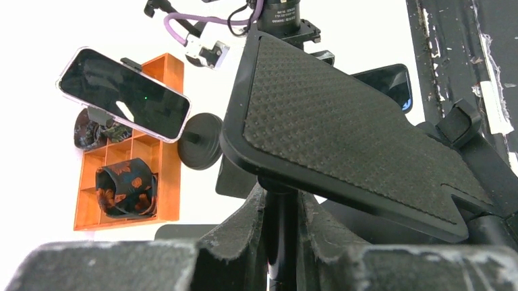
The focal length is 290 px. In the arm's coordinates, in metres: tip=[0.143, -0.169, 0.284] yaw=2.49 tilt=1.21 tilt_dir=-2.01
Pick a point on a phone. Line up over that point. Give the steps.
Phone: pixel (100, 82)
Going straight down, the gripper lands at: (386, 213)
Error right in the picture ≈ -0.284 m
Error up in the picture ≈ 0.156 m
Picture right, in the arm's axes = (cos(yaw), sin(yaw)) = (cos(2.49), sin(2.49)) = (-0.795, 0.606)
Picture up, in the arm's axes = (-sin(yaw), cos(yaw)) = (-0.606, -0.795)
Move = error right × picture right + error up × picture up = -0.284 × (-0.795, 0.606) + 0.156 × (-0.606, -0.795) = (0.131, -0.296) m
Goal = tip + move = (0.143, -0.169) + (0.131, -0.296) = (0.274, -0.465) m
Distance to move = √(0.131² + (-0.296)²) = 0.324 m
Lined up before moving (within 0.02 m)? 0.324 ≥ 0.02, so no
